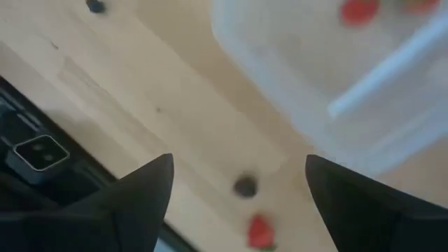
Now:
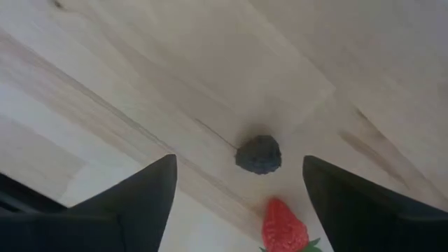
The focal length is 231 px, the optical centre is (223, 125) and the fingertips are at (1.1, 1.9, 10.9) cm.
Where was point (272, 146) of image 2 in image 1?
[253, 184]
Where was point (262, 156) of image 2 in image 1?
[246, 188]
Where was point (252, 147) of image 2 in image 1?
[242, 183]
